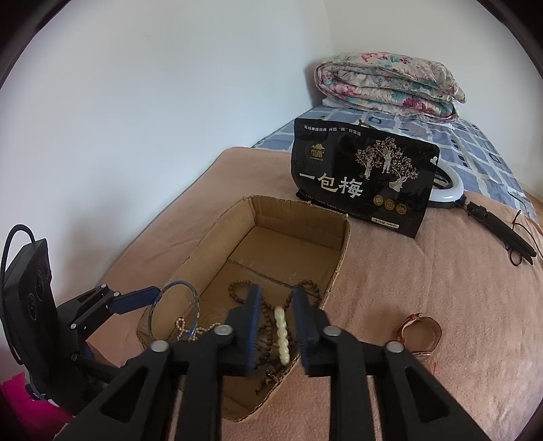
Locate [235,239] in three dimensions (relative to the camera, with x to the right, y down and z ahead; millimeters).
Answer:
(-59, 6, 324)

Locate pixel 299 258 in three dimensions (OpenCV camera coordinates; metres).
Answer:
(0.038, 0.032, 0.294)

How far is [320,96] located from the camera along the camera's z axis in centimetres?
99.4

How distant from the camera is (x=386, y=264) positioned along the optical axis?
26.3cm

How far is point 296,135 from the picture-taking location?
32.5 cm

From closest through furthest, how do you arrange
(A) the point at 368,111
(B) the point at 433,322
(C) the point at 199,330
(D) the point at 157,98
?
1. (B) the point at 433,322
2. (C) the point at 199,330
3. (D) the point at 157,98
4. (A) the point at 368,111

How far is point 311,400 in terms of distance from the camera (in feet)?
0.550

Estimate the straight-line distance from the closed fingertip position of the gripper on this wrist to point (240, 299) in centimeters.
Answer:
14.8

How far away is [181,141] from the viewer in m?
0.450

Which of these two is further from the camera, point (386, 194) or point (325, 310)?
point (386, 194)

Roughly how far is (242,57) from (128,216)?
0.582 metres

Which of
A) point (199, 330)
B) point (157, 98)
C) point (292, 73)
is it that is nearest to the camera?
point (199, 330)

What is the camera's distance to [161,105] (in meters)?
0.363

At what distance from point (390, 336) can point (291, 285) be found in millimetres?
143

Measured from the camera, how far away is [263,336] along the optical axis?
0.737 ft

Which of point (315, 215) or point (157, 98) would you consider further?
point (157, 98)

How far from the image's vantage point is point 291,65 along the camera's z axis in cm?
68.7

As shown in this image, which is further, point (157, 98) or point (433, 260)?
point (157, 98)

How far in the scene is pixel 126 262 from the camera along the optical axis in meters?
0.362

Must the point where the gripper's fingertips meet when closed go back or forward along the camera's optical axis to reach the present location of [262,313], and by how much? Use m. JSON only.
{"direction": "forward", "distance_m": 0.116}

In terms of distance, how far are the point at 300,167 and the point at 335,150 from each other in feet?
0.231

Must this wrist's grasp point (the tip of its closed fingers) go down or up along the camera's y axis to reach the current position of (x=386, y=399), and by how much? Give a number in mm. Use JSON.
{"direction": "down", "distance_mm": 20}

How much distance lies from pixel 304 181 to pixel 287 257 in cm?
14.0

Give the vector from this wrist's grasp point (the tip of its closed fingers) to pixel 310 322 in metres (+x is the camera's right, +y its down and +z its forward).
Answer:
(0.015, 0.001, -0.045)

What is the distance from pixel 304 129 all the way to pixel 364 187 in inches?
5.35

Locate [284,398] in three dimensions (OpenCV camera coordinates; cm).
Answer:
(1.3, 17.4, 17.4)

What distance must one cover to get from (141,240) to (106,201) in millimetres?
120
